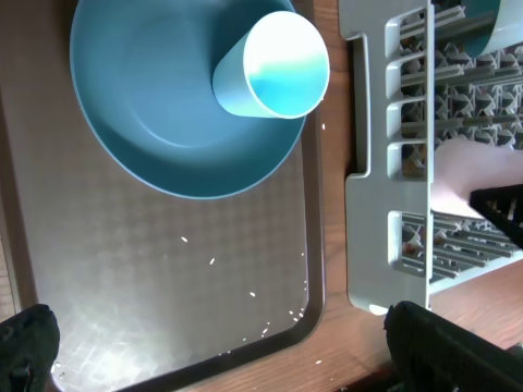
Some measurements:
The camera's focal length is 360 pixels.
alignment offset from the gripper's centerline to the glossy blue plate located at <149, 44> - 5.9 centimetres left, 5.7 centimetres up
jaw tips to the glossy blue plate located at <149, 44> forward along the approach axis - 25.7 centimetres
